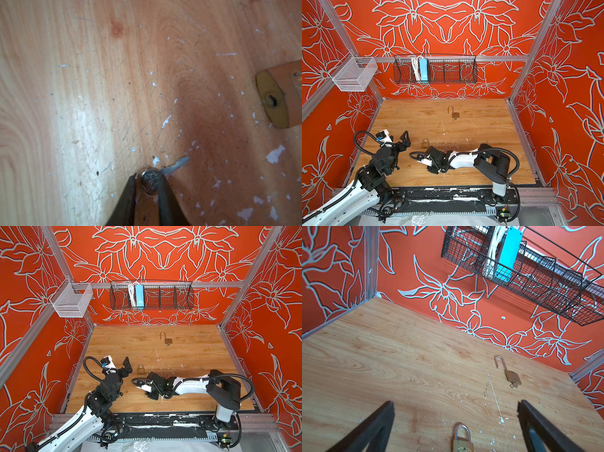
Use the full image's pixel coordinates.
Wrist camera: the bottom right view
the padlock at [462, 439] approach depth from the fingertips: 0.099 metres
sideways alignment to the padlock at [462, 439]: right: 0.019 metres
